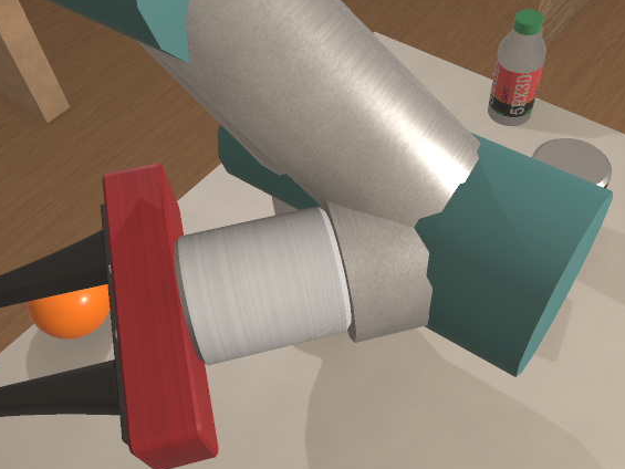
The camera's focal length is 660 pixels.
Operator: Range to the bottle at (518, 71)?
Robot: Around 73.8 cm
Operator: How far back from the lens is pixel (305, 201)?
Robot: Around 49.4 cm
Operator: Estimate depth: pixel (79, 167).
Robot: Around 189.6 cm
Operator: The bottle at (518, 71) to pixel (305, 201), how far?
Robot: Around 37.7 cm
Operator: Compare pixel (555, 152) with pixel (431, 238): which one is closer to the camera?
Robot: Pixel (431, 238)
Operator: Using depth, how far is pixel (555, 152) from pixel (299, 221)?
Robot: Around 39.5 cm
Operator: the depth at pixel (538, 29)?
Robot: Around 71.0 cm
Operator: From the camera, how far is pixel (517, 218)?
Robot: Around 28.5 cm
